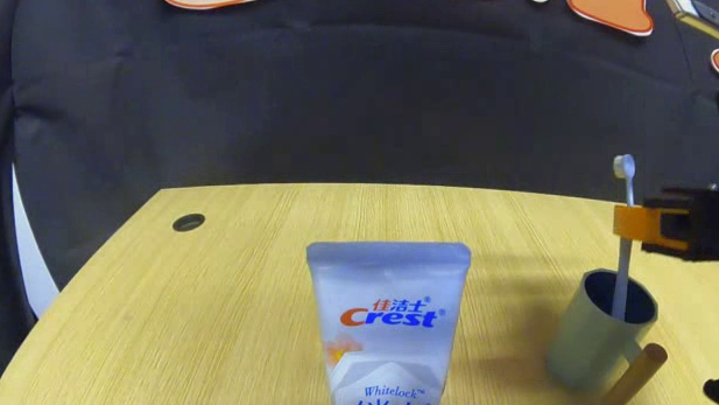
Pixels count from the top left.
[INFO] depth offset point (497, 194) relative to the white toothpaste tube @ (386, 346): 57.0 centimetres.
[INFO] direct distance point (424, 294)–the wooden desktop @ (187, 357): 31.6 centimetres.
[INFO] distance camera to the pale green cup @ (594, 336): 23.4 centimetres.
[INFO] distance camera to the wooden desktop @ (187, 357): 30.6 centimetres.
